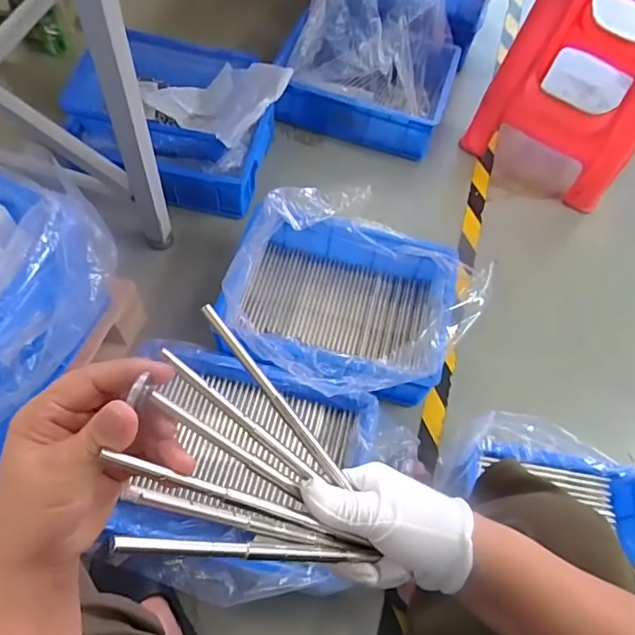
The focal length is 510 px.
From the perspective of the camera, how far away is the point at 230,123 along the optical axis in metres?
1.088

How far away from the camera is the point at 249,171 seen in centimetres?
115.0

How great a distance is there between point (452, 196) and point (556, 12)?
39.3cm

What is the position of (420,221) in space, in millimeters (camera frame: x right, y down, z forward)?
(248, -223, 1281)

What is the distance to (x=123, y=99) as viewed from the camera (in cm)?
80.4

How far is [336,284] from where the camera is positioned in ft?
3.518

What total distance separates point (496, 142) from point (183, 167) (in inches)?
33.83

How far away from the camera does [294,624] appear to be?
0.763 m

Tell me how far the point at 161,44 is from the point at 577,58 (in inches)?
46.66

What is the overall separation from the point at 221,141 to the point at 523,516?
2.923ft

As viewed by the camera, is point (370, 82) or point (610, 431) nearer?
point (610, 431)

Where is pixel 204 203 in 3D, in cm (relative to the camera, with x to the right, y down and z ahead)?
(-24.5, -23.9, 113.4)

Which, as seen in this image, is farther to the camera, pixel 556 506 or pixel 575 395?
pixel 575 395

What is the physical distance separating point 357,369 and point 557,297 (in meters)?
0.452

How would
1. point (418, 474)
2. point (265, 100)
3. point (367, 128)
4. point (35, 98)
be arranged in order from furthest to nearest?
1. point (35, 98)
2. point (367, 128)
3. point (265, 100)
4. point (418, 474)

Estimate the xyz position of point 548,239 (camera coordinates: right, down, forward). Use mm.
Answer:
(575, -185, 1330)

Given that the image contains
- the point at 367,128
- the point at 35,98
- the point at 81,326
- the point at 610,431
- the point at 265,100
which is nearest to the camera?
the point at 81,326

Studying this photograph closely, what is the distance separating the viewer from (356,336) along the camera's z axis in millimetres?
1022

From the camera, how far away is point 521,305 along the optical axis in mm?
1066

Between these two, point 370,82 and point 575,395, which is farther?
point 370,82

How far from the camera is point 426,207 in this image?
1306 millimetres

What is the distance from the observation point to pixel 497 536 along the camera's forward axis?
0.322 meters

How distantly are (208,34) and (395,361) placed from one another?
1.368 metres
